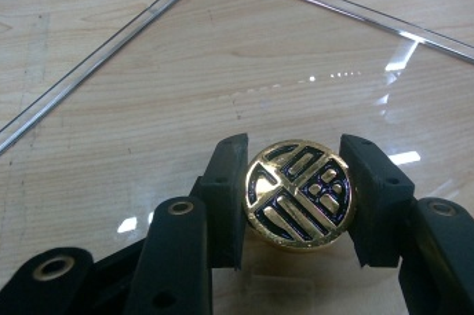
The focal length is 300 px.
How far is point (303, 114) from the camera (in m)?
0.14
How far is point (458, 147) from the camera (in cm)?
13.0
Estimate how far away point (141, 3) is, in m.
0.18
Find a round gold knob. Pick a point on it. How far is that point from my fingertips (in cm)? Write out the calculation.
Where the fingertips would meet: at (291, 170), depth ≈ 11.4 cm
Round gold knob: at (299, 209), depth ≈ 7.5 cm
Ahead = object depth - fingertip depth = 7.5 - 11.4 = -3.9 cm
Right of the fingertips ≈ -0.1 cm
Down from the fingertips ≈ 0.7 cm
Straight-line distance = sqrt(ahead^2 + right^2 + down^2) = sqrt((-3.9)^2 + (-0.1)^2 + 0.7^2) = 4.0 cm
